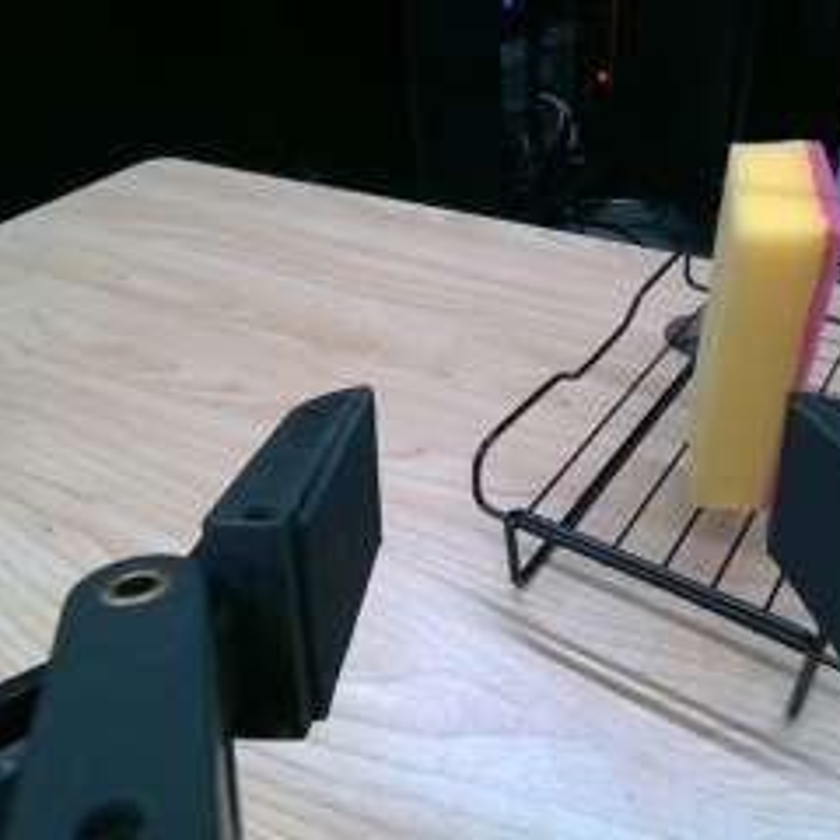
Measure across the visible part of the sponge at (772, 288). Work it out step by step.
Real size: about 12.4 cm
Endpoints: (737, 508), (796, 142)
Size in pixels = sqrt((796 - 737)^2 + (508 - 142)^2) = 371 px
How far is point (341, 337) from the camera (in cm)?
44.0
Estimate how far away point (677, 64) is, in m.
1.822
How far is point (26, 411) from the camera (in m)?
0.403
